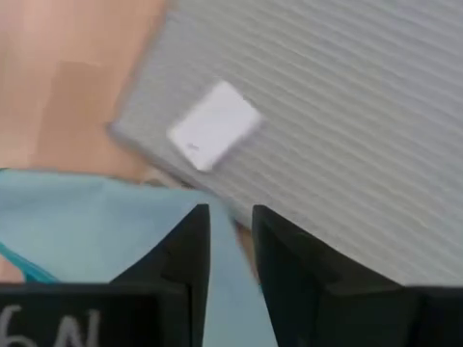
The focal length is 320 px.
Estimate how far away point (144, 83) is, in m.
0.201
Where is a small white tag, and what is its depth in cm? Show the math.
Pixel: (221, 120)
Edge pixels: (184, 155), (243, 99)
Span in pixels = √((243 − 184)² + (155 − 99)²) = 81 px
Physical span ≈ 4.9 cm
Distance from the camera = focal length × physical span ÷ span in pixels = 320 × 4.9 ÷ 81 = 19.4 cm
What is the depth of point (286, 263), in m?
0.074
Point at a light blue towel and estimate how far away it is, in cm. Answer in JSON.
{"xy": [73, 225], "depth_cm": 18.4}
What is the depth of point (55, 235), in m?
0.185
